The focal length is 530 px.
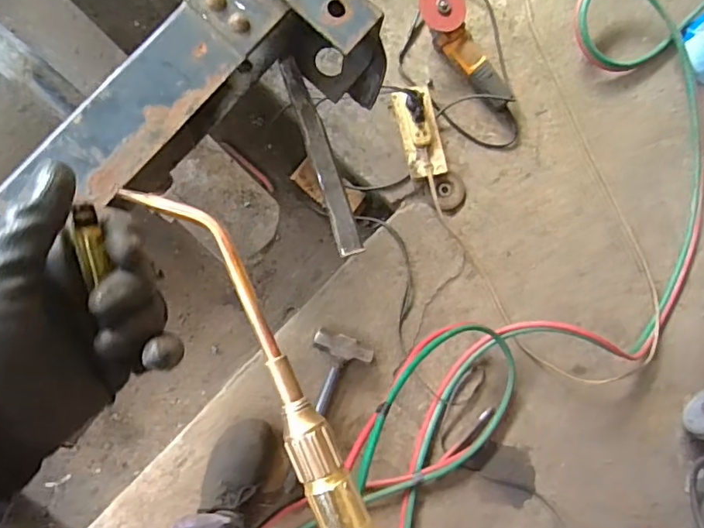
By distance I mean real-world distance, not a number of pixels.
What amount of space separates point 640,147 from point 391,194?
633mm

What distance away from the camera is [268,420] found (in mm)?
1117

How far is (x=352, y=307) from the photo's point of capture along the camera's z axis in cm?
114.0

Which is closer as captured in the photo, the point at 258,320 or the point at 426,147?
the point at 258,320

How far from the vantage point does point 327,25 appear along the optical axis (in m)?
0.422

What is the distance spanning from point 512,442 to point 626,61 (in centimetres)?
95.3

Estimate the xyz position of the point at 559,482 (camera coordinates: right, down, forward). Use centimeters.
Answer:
(50.3, 53.0, 121.0)

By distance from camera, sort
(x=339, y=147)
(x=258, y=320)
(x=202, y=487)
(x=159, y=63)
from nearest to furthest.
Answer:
(x=258, y=320)
(x=159, y=63)
(x=202, y=487)
(x=339, y=147)

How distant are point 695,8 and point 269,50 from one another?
49.54 inches

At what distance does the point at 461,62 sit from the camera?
1.164 metres

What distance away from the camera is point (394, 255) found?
45.91 inches

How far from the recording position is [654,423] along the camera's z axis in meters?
1.236

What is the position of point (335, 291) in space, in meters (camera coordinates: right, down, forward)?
(-0.033, 0.061, 1.135)

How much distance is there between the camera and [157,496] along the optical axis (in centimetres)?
106.9

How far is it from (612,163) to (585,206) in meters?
0.128

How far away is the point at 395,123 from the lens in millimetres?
1168

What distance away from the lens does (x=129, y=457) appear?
1157 millimetres

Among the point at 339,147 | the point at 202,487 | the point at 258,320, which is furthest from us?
the point at 339,147

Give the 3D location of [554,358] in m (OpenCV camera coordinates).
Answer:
(0.488, 0.227, 1.225)

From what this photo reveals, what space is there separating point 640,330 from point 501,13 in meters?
0.820

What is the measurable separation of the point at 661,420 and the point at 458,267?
651mm

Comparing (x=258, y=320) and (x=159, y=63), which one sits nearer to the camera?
(x=258, y=320)
